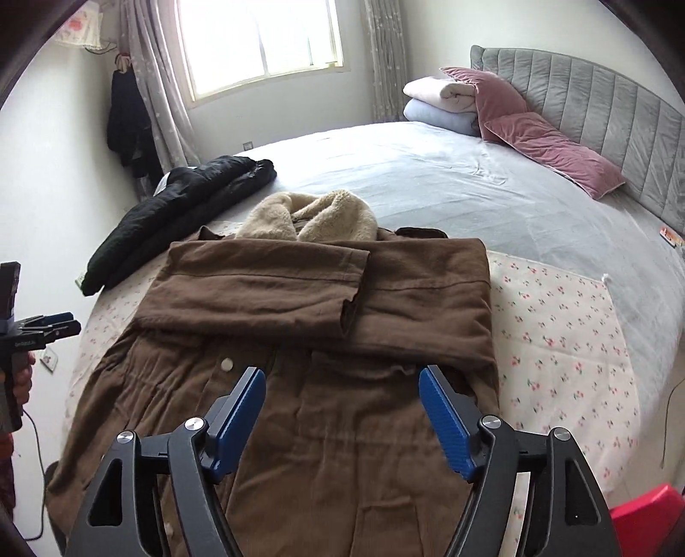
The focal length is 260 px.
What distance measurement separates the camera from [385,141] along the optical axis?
39.21 inches

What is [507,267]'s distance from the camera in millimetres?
392

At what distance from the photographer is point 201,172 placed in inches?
24.51

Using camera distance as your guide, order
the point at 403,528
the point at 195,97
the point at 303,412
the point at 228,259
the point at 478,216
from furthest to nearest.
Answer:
1. the point at 195,97
2. the point at 478,216
3. the point at 228,259
4. the point at 303,412
5. the point at 403,528

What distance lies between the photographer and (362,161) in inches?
32.00

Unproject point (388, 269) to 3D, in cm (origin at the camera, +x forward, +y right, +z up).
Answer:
(36.3, 6.5, 4.6)

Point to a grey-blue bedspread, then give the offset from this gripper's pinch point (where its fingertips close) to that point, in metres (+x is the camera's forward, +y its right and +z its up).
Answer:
[471,184], offset (0.499, 0.363, 0.368)

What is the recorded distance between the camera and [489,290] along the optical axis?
1.014ft

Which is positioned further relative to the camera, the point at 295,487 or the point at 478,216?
the point at 478,216

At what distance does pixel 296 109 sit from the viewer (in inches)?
74.36

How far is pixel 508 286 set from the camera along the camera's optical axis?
364 millimetres

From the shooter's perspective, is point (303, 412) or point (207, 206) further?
point (207, 206)

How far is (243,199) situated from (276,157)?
0.46m

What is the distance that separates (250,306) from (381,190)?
18.61 inches

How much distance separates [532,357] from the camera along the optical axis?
0.28m

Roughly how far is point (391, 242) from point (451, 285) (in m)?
0.11

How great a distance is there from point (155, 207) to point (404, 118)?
239.9 centimetres

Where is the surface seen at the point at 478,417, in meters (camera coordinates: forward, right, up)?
(0.077, 0.047, -0.039)
